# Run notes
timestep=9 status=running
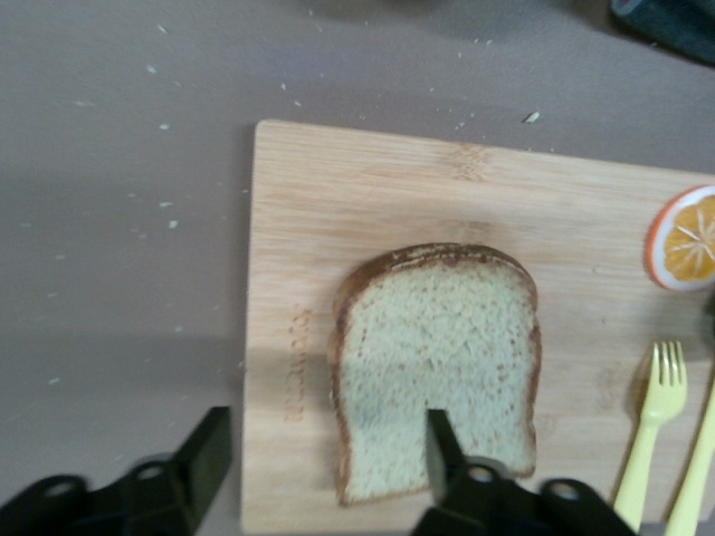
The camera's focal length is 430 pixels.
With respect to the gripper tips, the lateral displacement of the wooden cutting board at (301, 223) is 1.6 centimeters to the left.
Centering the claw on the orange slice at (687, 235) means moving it 18.3 centimeters to the right and 7.0 centimeters up.
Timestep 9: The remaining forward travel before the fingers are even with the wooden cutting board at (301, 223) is 4.8 centimeters.
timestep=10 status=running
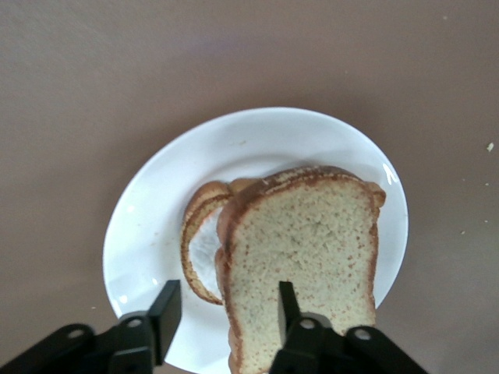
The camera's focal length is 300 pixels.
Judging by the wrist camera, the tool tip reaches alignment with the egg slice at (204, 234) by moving up.
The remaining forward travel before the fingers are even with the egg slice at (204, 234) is 3.9 centimeters.
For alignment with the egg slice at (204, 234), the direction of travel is left.
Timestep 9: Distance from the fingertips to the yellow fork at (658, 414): 21.1 centimeters.
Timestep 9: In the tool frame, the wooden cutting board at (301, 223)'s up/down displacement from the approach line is 7.6 centimeters up.
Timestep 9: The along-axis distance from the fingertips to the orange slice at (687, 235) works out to 6.7 centimeters.
